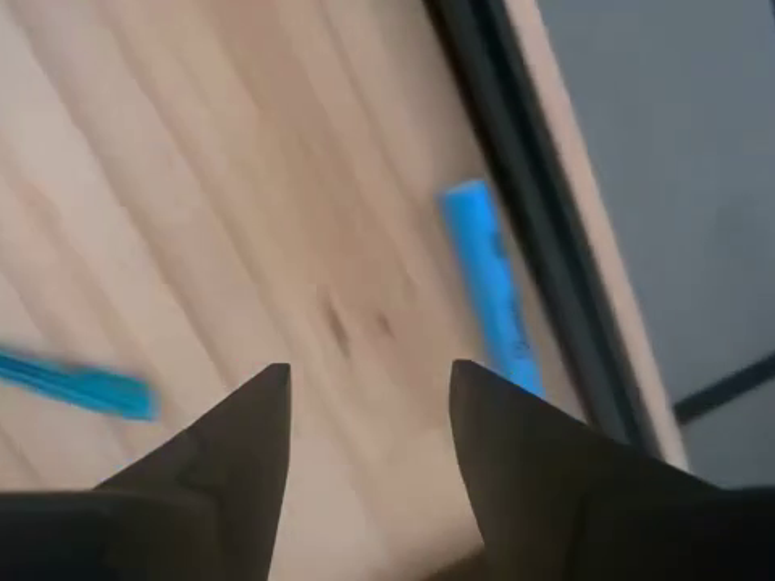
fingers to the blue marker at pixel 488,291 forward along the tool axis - 4.1 in
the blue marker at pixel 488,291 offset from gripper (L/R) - right: 2.2 in
